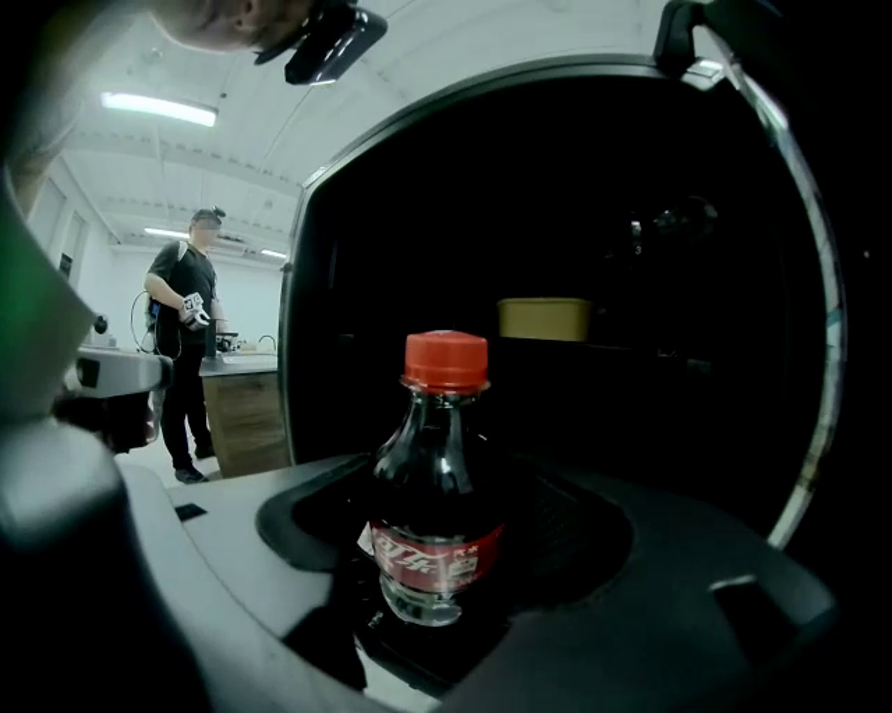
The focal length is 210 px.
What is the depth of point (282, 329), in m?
0.18
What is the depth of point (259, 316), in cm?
390.9
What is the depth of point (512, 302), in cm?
22.4
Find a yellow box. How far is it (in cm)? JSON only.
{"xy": [545, 319], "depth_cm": 20.2}
